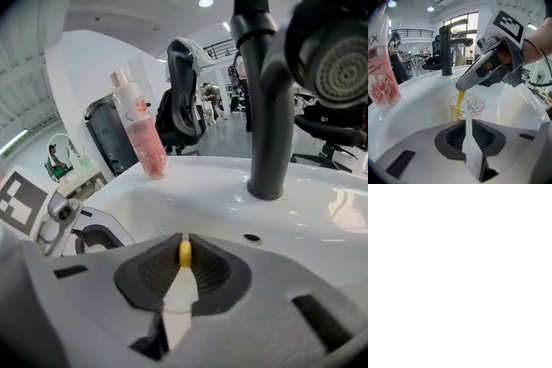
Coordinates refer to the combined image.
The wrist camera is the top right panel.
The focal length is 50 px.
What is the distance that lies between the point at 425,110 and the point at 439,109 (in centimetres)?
3.7

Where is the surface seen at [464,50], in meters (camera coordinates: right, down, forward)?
(0.275, -3.116, 3.388)

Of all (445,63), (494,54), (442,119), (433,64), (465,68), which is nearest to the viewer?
(494,54)

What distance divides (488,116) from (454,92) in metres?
0.159

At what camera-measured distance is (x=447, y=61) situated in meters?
0.181

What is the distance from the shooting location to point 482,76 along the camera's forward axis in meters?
0.103

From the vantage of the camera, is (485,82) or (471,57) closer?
(485,82)

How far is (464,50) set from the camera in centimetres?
344.9

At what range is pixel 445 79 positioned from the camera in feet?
0.575

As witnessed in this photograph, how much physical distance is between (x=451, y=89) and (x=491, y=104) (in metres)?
0.194

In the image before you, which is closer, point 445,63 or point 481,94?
point 445,63

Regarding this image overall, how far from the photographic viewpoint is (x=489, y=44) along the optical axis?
0.285 feet

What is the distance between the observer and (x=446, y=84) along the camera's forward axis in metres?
0.163

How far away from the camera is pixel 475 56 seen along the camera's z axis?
2.493m

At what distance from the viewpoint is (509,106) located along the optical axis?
177 mm

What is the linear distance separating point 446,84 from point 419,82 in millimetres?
86

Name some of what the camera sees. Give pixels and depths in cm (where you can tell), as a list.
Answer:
- yellow brush (459, 100): 14.8 cm
- clear cup (468, 106)

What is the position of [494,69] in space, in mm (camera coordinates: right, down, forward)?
(72, -49, 94)
